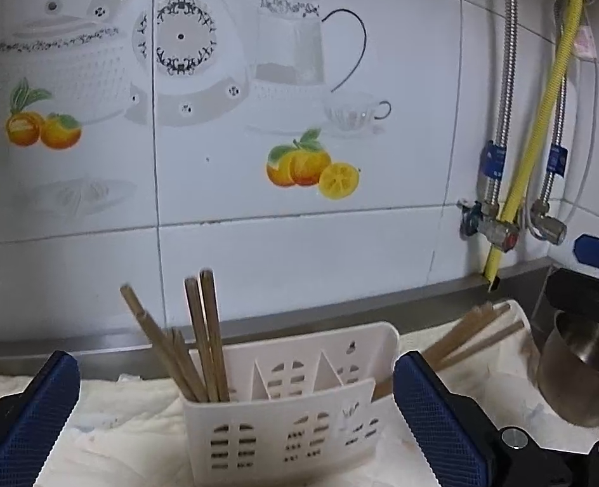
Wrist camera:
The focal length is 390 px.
Figure out the depth difference between point (351, 162) and the closer point (178, 77)
In mm, please. Just the number.
Answer: 97
Figure out the depth difference between point (430, 351) and the closer point (7, 454)
In mm, please. Just the number.
Answer: 224
Figure out the depth difference between point (240, 264) and the closer point (24, 263)
In mm, please. Just the number.
Answer: 90
Tell me the distance between the camera and point (542, 408). In mm, please. Just the number.
Answer: 428
Kindly provide the distance between point (240, 264) and point (7, 454). In mm, please. Just the number.
Answer: 321
What's the as-the-crow-flies distance from point (542, 408) to point (24, 263), in mm? Just the number.
Answer: 638
What distance separates point (430, 351) from point (178, 77), in mm? Just the number.
Answer: 291
